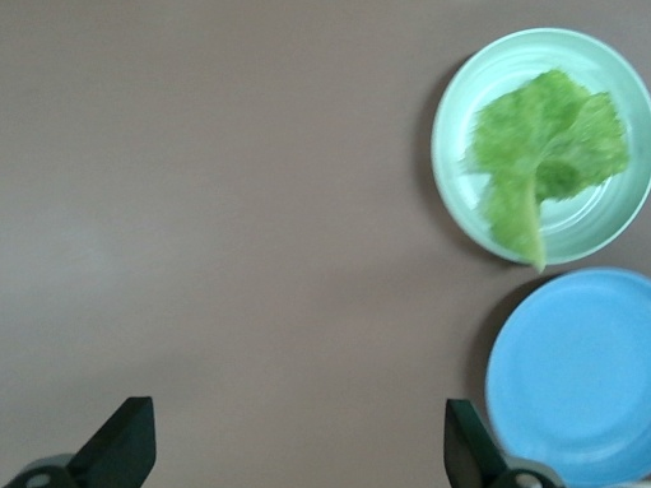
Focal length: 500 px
<question>How far do the fingertips need to slide left or right to match up with the leaf seen at 543,152?</question>
<answer>right by 19.2 cm</answer>
<question>how far till the fingertips are even with the leaf seen at 543,152</question>
<answer>26.7 cm</answer>
